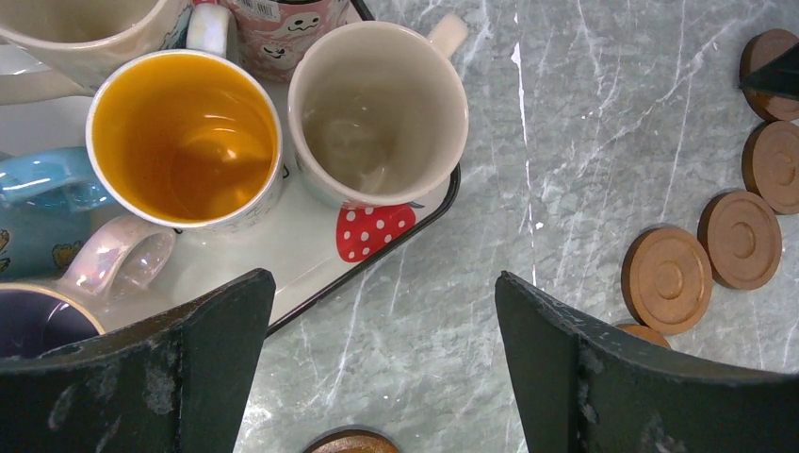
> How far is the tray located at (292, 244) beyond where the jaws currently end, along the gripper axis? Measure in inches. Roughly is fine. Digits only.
4
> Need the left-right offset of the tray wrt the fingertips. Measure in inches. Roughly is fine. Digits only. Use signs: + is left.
3
